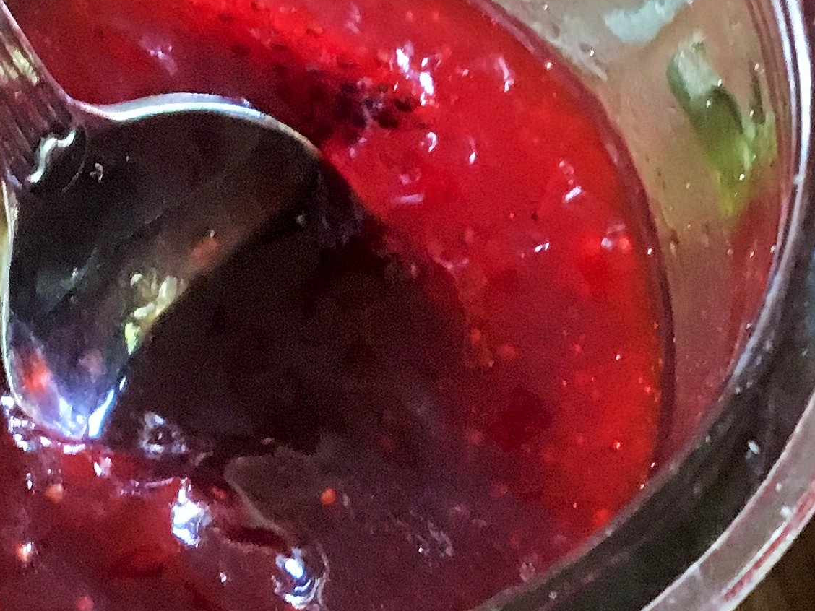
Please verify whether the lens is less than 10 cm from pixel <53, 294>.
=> no
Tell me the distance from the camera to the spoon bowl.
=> 20.4 cm
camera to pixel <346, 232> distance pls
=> 20.5 cm
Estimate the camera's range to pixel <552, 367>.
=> 20.3 cm
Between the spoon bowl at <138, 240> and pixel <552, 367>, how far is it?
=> 2.8 cm
